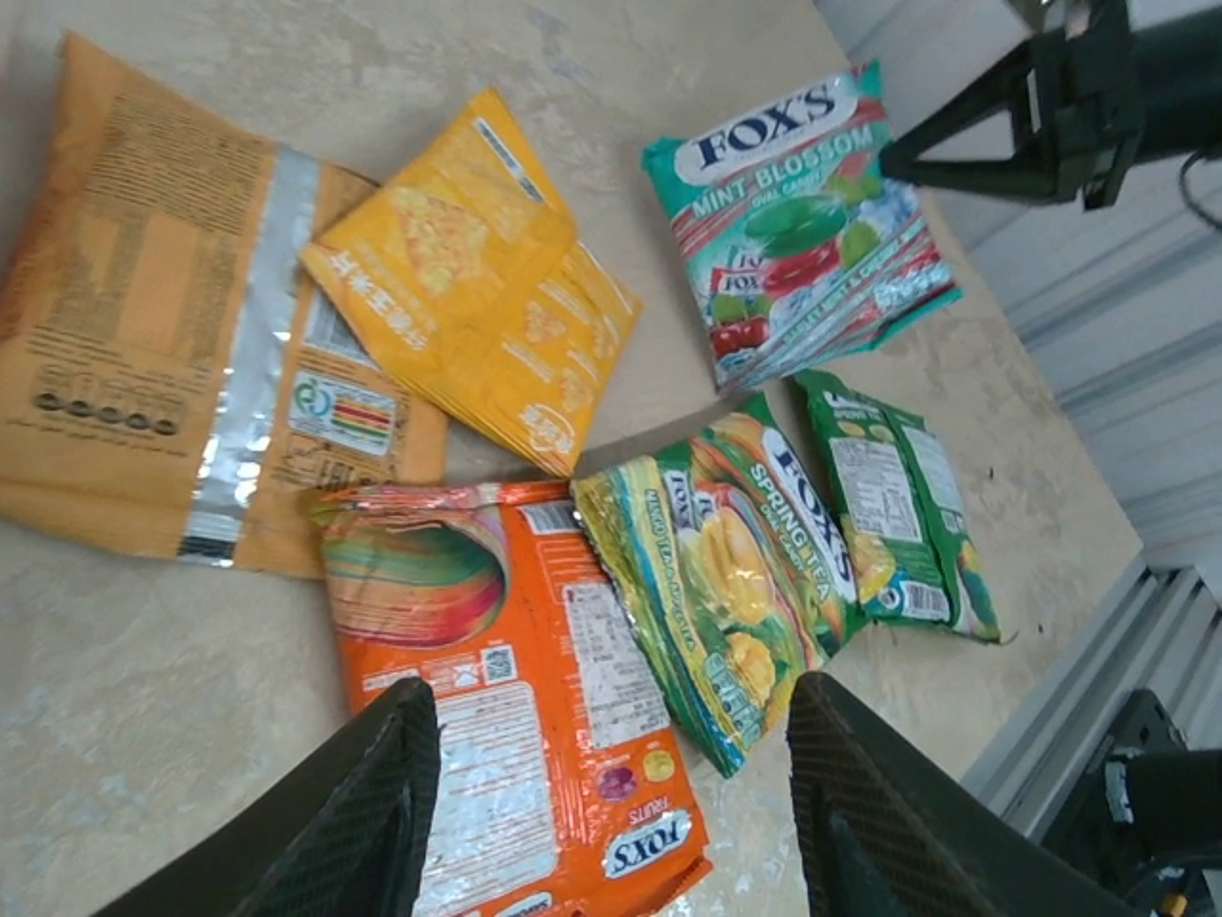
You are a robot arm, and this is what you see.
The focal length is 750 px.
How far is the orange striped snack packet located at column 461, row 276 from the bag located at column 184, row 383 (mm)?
It comes to 115 millimeters.
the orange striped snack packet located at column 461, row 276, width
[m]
Probably around 0.122 meters.
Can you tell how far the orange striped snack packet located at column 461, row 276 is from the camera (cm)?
30.6 centimeters from the camera.
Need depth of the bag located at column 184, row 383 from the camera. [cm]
Roughly 23.4 centimeters.
